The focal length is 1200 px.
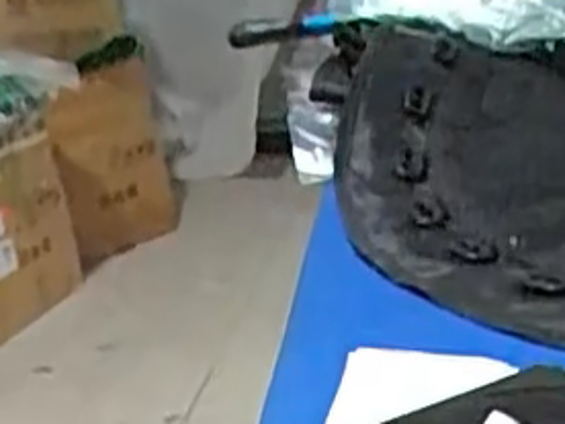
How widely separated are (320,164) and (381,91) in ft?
0.34

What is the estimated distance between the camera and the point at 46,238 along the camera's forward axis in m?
2.94

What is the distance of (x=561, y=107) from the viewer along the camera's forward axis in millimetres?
1043

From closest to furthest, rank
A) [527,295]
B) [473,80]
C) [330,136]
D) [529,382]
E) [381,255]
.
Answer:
[529,382], [527,295], [381,255], [473,80], [330,136]

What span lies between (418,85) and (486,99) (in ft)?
0.20

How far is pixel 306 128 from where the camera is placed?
115.6 cm

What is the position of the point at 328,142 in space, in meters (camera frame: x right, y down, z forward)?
(0.044, -0.066, 1.131)

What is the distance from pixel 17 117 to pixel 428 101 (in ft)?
6.56

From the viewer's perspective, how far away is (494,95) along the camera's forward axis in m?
1.02

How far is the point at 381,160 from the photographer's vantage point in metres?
0.96

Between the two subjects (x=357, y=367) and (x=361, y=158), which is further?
(x=361, y=158)

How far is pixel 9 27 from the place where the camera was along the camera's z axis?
2.88 metres

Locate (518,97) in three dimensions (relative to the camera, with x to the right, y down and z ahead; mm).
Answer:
(204, -99, 1027)

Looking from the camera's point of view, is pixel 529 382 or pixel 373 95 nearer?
pixel 529 382

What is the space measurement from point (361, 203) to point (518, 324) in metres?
0.22

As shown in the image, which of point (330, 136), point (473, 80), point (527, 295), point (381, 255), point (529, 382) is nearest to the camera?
point (529, 382)

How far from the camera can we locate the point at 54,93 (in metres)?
2.92

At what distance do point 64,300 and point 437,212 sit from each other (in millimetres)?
2122

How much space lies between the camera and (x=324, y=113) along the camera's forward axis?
3.680 ft

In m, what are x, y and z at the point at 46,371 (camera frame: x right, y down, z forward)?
(-0.510, 0.346, 2.614)

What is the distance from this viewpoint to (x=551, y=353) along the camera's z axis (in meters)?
0.68

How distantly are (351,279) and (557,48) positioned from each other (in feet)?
1.29

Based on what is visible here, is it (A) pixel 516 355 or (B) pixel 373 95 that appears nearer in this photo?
(A) pixel 516 355
